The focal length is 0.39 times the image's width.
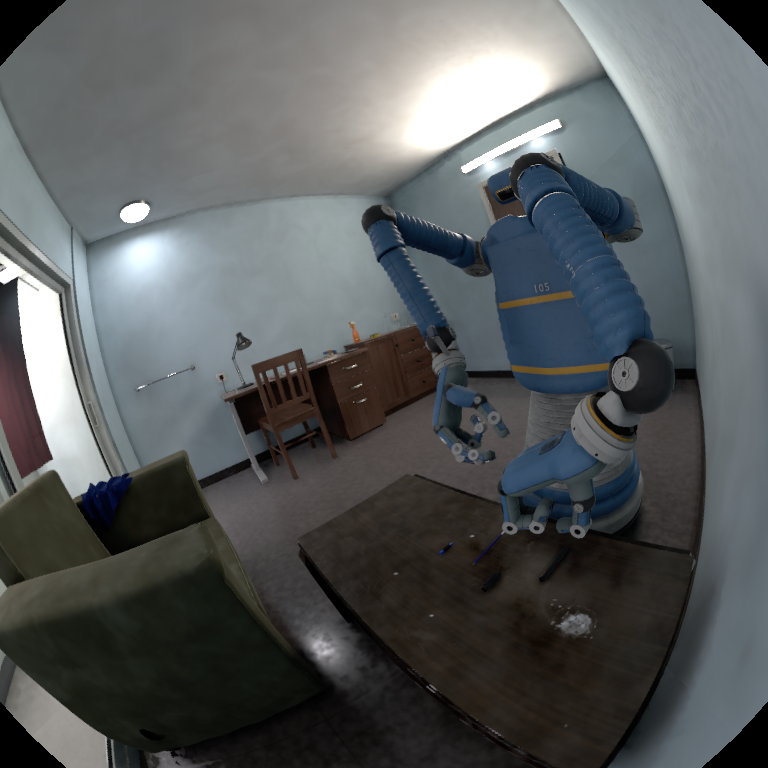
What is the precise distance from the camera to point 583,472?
27.8 centimetres

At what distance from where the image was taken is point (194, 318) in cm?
231.5

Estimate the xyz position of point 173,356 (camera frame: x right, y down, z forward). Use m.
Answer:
(-1.878, -0.245, 2.217)

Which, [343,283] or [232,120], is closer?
[232,120]

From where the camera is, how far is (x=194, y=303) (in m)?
2.306

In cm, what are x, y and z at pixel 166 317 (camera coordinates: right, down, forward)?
(-195.3, -59.7, 216.0)

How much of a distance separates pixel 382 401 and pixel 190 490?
2.133 metres

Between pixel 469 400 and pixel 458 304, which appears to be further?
pixel 458 304

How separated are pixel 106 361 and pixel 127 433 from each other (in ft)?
2.194

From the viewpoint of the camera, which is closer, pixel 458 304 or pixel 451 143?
pixel 451 143

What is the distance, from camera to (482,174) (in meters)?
2.393

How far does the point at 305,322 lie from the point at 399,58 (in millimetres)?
2505

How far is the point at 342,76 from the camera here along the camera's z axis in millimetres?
1167

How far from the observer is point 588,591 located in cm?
35.4

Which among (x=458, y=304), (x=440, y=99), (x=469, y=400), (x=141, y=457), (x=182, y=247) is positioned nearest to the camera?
(x=469, y=400)

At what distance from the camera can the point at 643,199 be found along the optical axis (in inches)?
53.63

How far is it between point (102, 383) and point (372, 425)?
2461 mm

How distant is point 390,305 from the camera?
353.7 cm

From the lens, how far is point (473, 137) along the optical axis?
223.3cm

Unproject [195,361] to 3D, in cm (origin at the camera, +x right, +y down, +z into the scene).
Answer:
(-170.1, -20.3, 233.9)

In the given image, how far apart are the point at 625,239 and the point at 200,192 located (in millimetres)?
2991

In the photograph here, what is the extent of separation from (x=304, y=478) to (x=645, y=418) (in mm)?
2430

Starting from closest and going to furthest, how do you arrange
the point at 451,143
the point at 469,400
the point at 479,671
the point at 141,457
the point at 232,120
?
1. the point at 479,671
2. the point at 469,400
3. the point at 232,120
4. the point at 141,457
5. the point at 451,143
